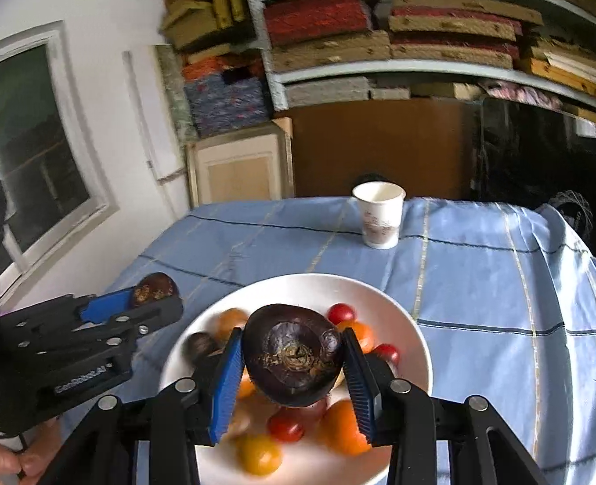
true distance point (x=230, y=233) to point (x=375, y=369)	18.7 inches
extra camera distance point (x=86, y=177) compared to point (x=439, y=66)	8.3 inches
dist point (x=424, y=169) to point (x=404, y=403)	46.8 inches
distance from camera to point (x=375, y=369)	3.4 inches
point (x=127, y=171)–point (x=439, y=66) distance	61.0 inches
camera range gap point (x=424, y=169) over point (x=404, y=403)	39.4 inches
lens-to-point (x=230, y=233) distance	20.8 inches
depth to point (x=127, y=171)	46.9 inches
